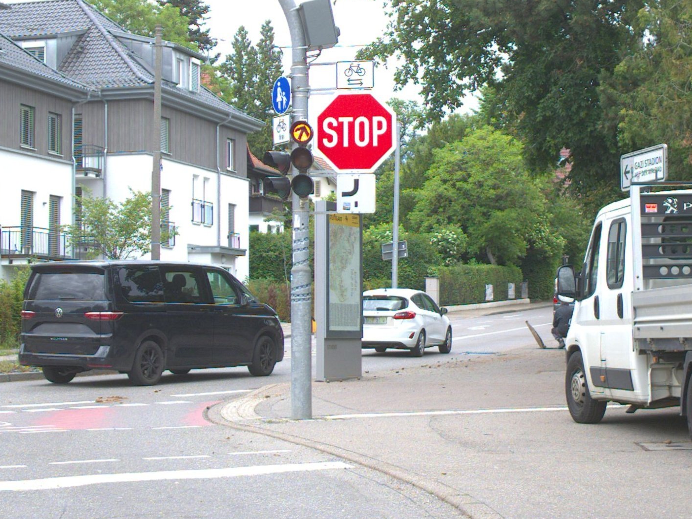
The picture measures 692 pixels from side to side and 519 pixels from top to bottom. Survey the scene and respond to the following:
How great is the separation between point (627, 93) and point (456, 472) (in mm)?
13880

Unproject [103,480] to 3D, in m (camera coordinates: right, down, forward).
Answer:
(-1.75, 1.58, 12.03)

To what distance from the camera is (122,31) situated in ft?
235

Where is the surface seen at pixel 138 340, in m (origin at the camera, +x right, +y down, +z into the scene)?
(-3.04, 1.18, 24.52)

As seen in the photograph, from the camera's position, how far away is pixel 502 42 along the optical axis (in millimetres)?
29570

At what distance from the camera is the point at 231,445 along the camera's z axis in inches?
586

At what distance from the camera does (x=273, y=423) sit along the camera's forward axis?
17276 mm

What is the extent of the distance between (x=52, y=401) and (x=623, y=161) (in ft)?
40.0

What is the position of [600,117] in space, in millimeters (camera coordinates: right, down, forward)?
(4268, -2359, 28071)

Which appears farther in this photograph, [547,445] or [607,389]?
[607,389]

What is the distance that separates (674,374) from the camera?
14.6 metres

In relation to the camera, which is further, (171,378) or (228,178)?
(228,178)

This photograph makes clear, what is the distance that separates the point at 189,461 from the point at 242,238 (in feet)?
207

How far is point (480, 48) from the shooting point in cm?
2911

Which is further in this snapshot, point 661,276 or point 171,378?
point 171,378

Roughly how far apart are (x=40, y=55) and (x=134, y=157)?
9343 millimetres

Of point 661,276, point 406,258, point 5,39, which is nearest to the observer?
point 661,276

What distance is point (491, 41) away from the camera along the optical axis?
2900 centimetres

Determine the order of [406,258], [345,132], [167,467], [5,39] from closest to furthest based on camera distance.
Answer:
[167,467] → [345,132] → [5,39] → [406,258]

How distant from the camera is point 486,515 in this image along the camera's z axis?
993 cm

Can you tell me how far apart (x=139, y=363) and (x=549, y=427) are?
975cm

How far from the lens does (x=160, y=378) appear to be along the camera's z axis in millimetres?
25510

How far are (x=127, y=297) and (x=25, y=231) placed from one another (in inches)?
1353
